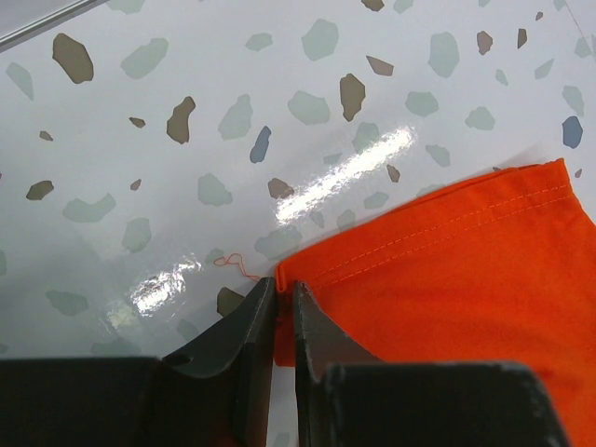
If I'm looking through this camera, how far away is the spot at column 80, row 149?
A) 14 centimeters
B) 22 centimeters
=> A)
Which of the spot at column 171, row 62 or the spot at column 255, row 334 is the shorter distance from the camera?
A) the spot at column 255, row 334
B) the spot at column 171, row 62
=> A)
What distance separates the spot at column 440, row 77 from the camera?
A) 17 centimeters
B) 27 centimeters
=> A)
Camera-to-spot at column 316, row 36 range?
A) 16 centimeters
B) 25 centimeters
C) 39 centimeters
D) 62 centimeters
=> A)
The spot at column 254, row 154 from the spot at column 171, row 62, distance?
A) 5 centimeters
B) 9 centimeters
=> A)
which is nearer, the spot at column 254, row 154 or the spot at column 559, row 131
A) the spot at column 254, row 154
B) the spot at column 559, row 131
=> A)
Next, the distance between the spot at column 80, row 149 and the spot at column 316, row 36.
A) 6 centimeters
B) 11 centimeters
=> B)
